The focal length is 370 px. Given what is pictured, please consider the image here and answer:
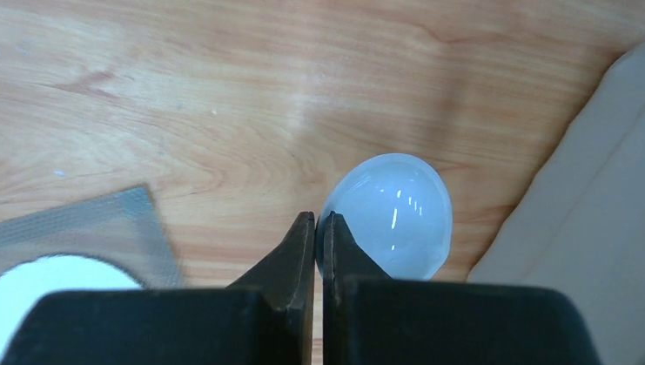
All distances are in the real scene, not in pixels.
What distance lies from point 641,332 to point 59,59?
9.42 inches

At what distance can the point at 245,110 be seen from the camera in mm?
173

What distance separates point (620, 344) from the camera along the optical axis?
0.425 feet

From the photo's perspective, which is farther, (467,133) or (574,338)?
(467,133)

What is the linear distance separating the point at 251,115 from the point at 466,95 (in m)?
0.11

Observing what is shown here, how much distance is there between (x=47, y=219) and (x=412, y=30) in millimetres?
192

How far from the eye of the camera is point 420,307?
1.30 inches

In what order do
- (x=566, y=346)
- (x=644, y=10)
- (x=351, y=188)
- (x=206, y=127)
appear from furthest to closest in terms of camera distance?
(x=644, y=10), (x=206, y=127), (x=351, y=188), (x=566, y=346)

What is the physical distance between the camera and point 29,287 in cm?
18.0

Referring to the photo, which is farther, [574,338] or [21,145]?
[21,145]

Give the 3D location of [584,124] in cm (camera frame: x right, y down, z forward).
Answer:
(13.8, -3.1, 19.6)

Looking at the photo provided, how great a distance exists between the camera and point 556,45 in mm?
192

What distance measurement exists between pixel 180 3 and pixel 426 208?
0.441ft

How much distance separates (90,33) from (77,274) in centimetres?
11.5

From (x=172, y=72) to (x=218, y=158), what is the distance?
0.04 meters

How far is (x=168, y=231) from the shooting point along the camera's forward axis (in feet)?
0.61

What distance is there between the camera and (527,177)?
0.22 metres

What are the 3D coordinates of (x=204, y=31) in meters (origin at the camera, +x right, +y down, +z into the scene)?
(-0.051, -0.065, 0.158)

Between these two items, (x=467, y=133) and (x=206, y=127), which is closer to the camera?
(x=206, y=127)

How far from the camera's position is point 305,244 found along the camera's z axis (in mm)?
108

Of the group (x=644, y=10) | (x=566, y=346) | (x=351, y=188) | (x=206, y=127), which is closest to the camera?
(x=566, y=346)

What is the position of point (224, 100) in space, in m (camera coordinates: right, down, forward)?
(-0.045, -0.037, 0.169)

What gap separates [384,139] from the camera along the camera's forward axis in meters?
0.19
